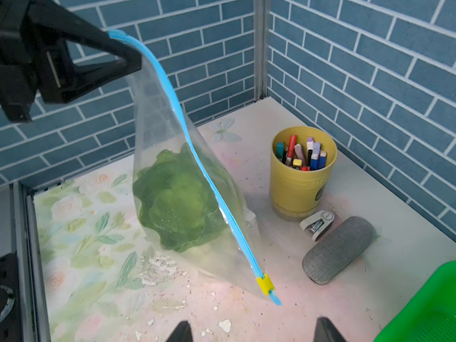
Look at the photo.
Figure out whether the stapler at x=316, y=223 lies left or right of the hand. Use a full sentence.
The side of the gripper that the stapler at x=316, y=223 is on is the right.
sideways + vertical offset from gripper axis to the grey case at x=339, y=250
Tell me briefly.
Go 6.5in to the right and 7.8in down.
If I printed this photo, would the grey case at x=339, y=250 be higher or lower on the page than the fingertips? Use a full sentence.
In the photo, the grey case at x=339, y=250 appears higher than the fingertips.
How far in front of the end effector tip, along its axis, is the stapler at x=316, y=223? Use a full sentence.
The remaining forward travel before the fingers are even with the stapler at x=316, y=223 is 13.8in.
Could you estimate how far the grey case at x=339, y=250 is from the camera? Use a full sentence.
The range from the camera to the grey case at x=339, y=250 is 17.4in.
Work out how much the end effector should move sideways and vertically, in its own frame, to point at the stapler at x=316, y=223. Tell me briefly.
The gripper should go 5.4in to the right and 7.3in down.
